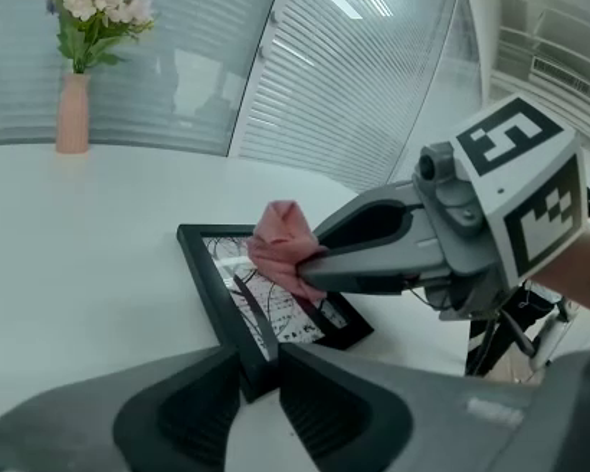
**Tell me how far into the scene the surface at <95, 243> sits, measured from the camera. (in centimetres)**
12.7 centimetres, roughly.

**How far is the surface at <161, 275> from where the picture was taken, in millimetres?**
Somewhere near 139 millimetres.

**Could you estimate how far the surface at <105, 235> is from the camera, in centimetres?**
I'd estimate 14.0 centimetres.

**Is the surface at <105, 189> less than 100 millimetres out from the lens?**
no

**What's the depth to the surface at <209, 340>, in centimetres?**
Roughly 11.8 centimetres.

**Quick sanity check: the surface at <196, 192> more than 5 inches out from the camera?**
yes

